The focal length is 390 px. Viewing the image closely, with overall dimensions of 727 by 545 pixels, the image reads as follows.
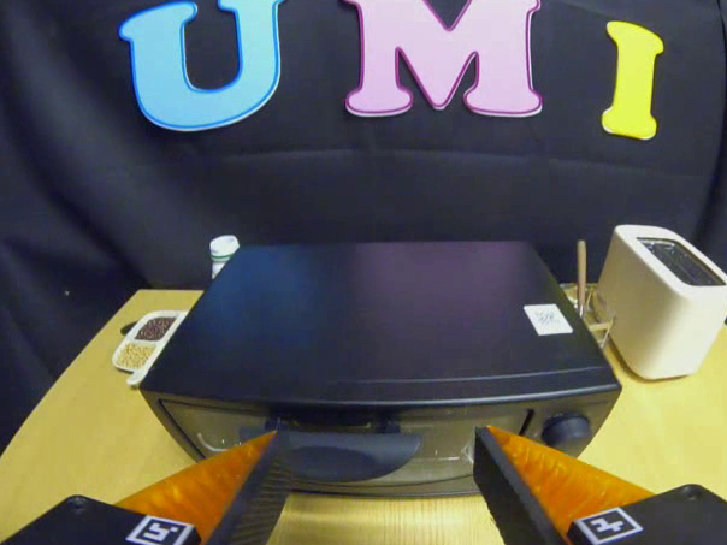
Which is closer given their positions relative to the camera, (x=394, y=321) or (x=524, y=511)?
(x=524, y=511)

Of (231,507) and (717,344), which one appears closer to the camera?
(231,507)

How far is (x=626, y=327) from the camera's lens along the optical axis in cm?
43.5

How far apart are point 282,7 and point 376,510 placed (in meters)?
0.847

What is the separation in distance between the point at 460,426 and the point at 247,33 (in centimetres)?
75.6

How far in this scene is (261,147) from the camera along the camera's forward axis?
693mm

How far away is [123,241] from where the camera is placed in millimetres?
769

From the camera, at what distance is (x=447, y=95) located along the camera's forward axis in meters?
0.646

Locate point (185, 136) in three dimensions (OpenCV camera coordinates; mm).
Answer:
(-348, -302, 672)

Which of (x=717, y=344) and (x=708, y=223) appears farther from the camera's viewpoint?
(x=708, y=223)

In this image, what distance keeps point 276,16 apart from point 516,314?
0.689 m

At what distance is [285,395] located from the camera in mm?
214

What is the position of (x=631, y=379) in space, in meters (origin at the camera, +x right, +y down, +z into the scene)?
(0.337, 0.155, 0.398)

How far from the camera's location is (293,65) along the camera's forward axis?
0.612 metres

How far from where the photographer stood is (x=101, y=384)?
455mm

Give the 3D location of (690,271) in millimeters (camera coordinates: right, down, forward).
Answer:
(401, -4, 363)

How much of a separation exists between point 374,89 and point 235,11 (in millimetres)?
328

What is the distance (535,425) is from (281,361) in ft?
0.547

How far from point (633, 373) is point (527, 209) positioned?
464 mm

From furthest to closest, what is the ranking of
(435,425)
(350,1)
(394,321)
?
(350,1), (394,321), (435,425)

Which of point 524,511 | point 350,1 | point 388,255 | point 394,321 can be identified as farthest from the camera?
point 350,1

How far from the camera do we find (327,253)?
1.221 feet

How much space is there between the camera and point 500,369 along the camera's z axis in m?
0.221
